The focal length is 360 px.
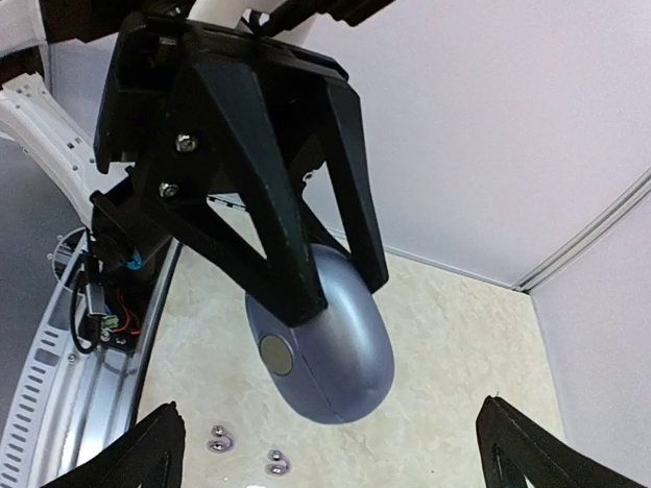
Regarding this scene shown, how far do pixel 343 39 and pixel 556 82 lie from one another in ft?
0.988

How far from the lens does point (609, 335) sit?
0.507 metres

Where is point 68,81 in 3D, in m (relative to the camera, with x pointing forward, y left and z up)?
(0.407, 0.394, 0.248)

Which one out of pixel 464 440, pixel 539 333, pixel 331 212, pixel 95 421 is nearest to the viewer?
pixel 95 421

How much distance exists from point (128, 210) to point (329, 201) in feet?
1.147

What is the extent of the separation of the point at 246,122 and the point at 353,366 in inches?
2.93

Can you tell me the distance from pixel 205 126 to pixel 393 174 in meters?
0.474

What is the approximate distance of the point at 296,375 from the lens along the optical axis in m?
0.107

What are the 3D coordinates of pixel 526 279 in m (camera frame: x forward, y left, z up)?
(0.737, -0.467, -0.084)

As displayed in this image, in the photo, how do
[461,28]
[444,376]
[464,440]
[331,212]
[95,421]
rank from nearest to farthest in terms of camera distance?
[95,421]
[461,28]
[464,440]
[444,376]
[331,212]

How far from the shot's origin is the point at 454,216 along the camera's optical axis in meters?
0.600

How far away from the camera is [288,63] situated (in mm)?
112

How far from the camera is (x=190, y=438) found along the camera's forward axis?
309mm

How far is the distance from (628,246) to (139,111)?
77.0 cm

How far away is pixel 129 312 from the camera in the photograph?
0.349 metres

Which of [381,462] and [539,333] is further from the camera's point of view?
[539,333]

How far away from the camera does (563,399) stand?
547 mm

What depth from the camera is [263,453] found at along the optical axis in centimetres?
33.0

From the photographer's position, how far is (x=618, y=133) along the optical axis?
0.431m

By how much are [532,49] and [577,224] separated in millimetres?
403

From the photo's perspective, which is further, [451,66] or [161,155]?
[451,66]

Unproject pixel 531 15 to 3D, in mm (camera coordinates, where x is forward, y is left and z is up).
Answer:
(324, -253, 282)

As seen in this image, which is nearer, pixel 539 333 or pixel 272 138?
pixel 272 138
